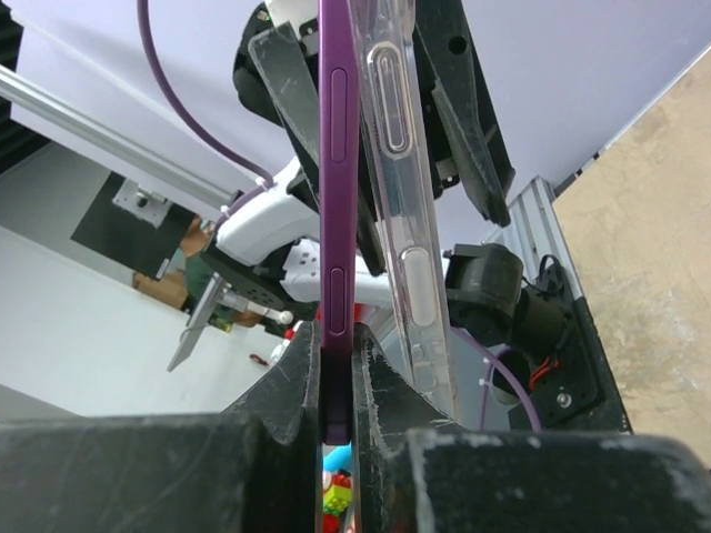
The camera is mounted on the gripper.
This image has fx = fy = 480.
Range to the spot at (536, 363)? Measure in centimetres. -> approximately 52.5cm
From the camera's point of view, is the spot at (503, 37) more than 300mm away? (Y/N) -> Y
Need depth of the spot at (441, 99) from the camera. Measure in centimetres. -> approximately 18.8cm
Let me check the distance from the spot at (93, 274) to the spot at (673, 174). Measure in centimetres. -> approximately 307.1cm
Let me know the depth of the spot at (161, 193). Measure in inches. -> approximately 42.9in
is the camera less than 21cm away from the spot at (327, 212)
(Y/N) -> Y
